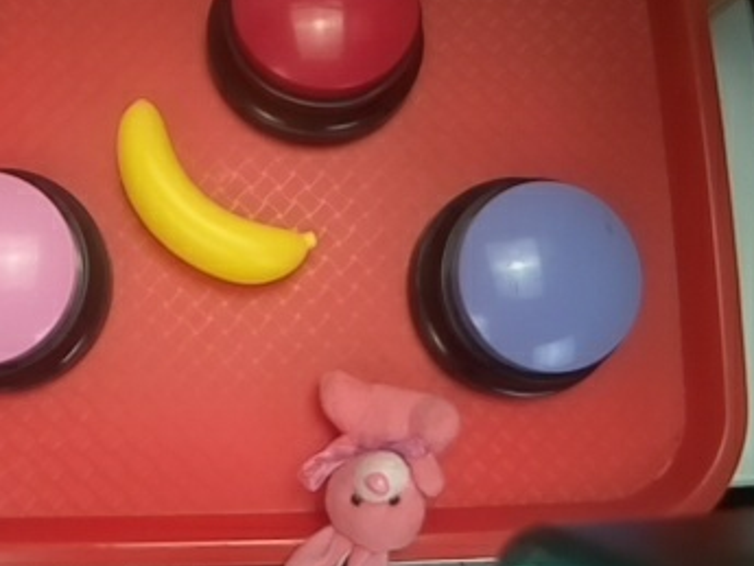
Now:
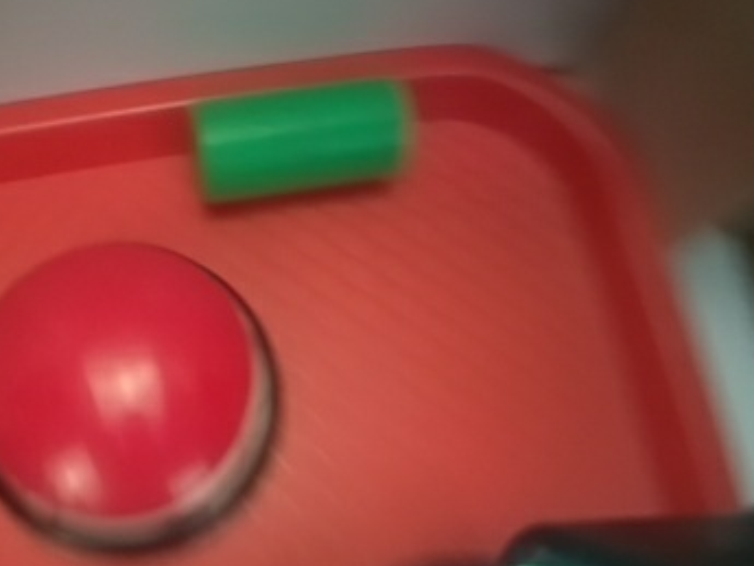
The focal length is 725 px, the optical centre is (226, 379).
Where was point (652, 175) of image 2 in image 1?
out of view
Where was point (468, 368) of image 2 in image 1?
[553, 67]
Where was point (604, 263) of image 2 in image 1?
[660, 17]
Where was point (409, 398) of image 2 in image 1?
[509, 79]
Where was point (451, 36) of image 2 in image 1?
out of view
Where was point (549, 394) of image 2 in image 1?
[607, 95]
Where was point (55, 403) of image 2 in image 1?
[285, 9]
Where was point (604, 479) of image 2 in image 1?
[636, 159]
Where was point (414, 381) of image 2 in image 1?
[514, 68]
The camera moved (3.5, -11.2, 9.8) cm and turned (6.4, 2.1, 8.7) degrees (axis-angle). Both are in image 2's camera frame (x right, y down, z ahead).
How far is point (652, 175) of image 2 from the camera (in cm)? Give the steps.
Same point in image 1: out of view, so can't triangulate
Depth ≈ 22.0 cm
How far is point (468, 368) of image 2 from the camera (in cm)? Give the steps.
Same point in image 1: (553, 67)
Lens distortion: too large to triangulate
Depth ≈ 21.6 cm
